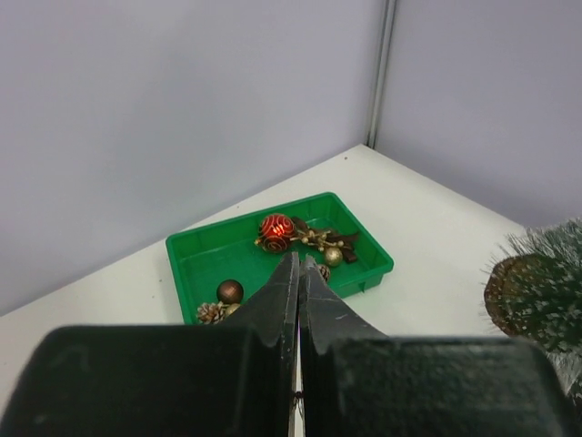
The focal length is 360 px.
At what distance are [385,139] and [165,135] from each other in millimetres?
663

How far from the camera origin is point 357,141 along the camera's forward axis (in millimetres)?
1087

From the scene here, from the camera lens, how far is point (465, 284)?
0.681 metres

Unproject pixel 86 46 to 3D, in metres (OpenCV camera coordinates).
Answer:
(-0.311, -0.256, 0.523)

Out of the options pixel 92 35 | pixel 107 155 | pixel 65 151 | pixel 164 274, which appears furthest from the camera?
pixel 164 274

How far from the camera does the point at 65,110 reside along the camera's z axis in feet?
1.789

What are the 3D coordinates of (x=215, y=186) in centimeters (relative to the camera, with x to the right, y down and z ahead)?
(-18.4, -7.5, 81.1)

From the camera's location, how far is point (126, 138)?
627mm

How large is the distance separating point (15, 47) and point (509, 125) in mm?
909

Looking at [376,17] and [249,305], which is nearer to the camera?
[249,305]

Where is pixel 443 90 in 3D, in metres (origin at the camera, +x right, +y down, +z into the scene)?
(0.364, -0.317, 0.870)

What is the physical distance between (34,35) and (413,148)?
87.7cm

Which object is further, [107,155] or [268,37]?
[268,37]

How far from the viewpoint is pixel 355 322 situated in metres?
0.080

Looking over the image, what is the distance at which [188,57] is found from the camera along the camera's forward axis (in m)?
0.629

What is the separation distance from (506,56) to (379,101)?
0.351 meters

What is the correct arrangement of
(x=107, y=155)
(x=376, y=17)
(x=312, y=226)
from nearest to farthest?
(x=107, y=155) < (x=312, y=226) < (x=376, y=17)

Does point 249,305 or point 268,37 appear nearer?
point 249,305

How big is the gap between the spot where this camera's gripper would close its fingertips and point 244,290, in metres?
0.514

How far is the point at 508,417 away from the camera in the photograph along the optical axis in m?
0.028

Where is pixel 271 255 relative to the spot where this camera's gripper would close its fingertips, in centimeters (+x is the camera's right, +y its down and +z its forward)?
(-5.1, 5.5, 58.3)

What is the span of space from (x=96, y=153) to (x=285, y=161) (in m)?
0.448

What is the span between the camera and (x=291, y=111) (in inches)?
33.54

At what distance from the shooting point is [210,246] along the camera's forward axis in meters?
0.736

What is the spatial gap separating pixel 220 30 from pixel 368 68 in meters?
0.460

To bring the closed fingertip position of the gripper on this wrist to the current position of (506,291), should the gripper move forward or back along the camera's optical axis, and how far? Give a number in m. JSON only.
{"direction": "forward", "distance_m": 0.130}

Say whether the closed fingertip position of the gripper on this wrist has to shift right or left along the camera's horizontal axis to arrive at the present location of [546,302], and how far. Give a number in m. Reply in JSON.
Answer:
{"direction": "right", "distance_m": 0.166}
